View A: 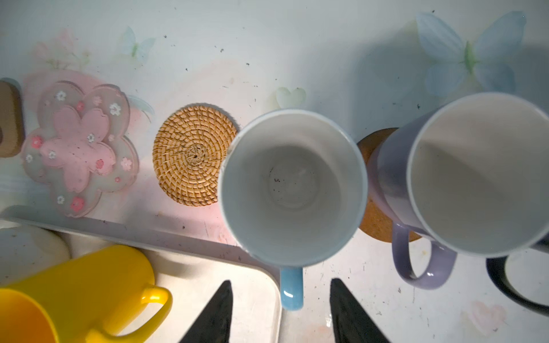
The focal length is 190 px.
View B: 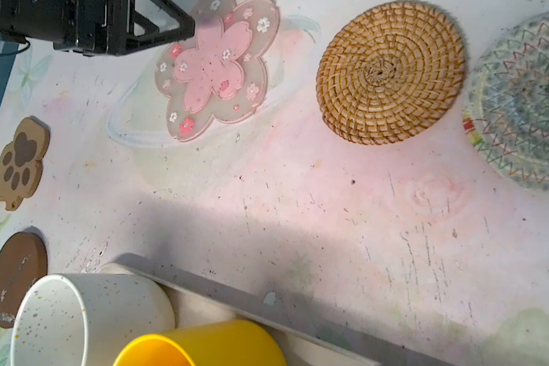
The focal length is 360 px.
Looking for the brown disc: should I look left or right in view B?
left
